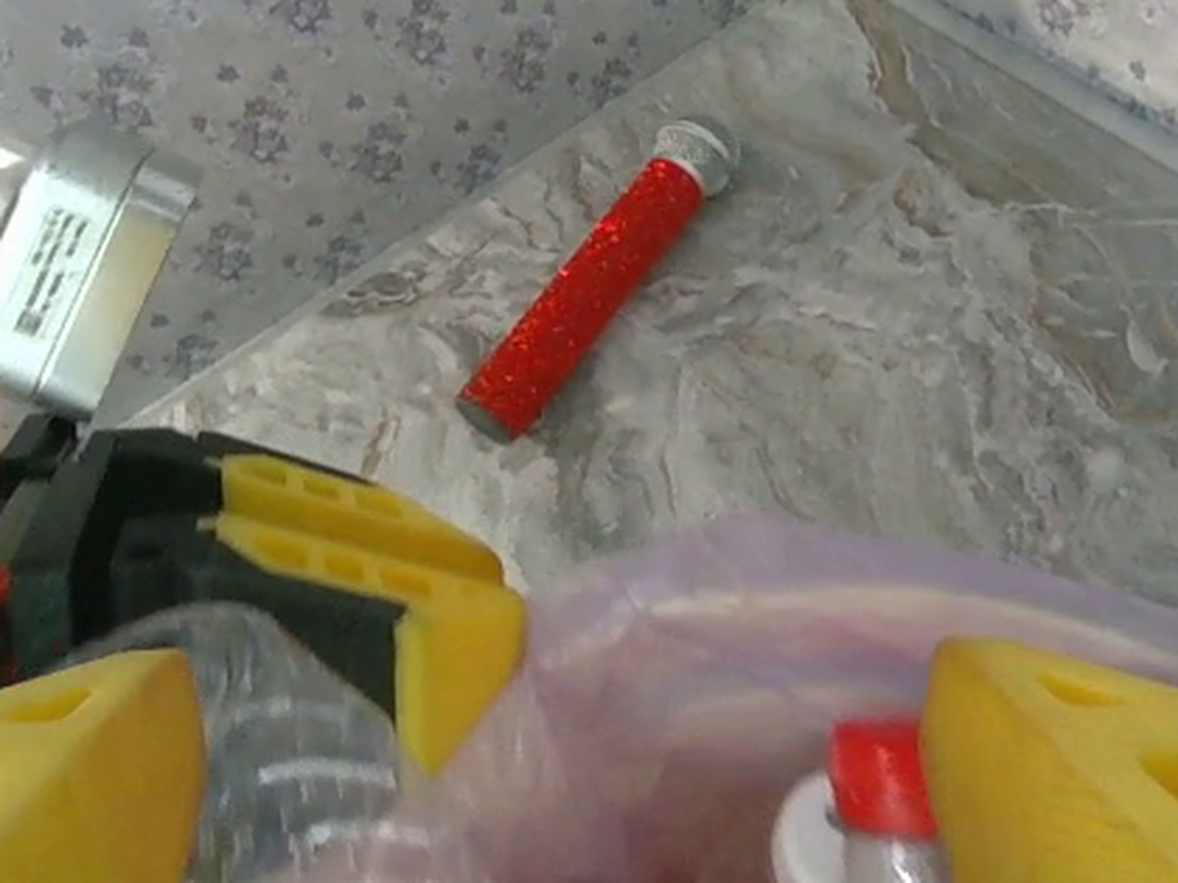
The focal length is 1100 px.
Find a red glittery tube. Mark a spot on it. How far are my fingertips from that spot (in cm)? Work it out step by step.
Where the fingertips would meet: pixel (563, 698), depth ≈ 9.3 cm
Red glittery tube: pixel (556, 332), depth ≈ 59.3 cm
Ahead = object depth - fingertip depth = 59.3 - 9.3 = 50.0 cm
Right of the fingertips ≈ 0.2 cm
Down from the fingertips ≈ -1.0 cm
Straight-line distance = √(ahead² + right² + down²) = √(50.0² + 0.2² + (-1.0)²) = 50.0 cm
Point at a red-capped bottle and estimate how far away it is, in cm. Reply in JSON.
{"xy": [842, 878], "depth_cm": 22.1}
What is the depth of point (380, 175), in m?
0.72
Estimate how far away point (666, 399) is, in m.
0.59
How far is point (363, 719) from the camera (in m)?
0.18
